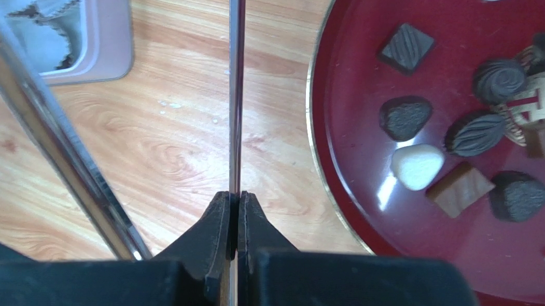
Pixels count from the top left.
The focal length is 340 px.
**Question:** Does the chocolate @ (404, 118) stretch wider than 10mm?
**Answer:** Yes

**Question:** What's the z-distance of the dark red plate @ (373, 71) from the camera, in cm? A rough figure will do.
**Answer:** Roughly 24cm.

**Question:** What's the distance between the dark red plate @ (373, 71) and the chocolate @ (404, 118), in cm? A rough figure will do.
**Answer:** That's roughly 4cm.

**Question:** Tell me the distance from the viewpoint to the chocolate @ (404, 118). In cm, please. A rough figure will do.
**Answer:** The camera is 22cm from the chocolate @ (404, 118).

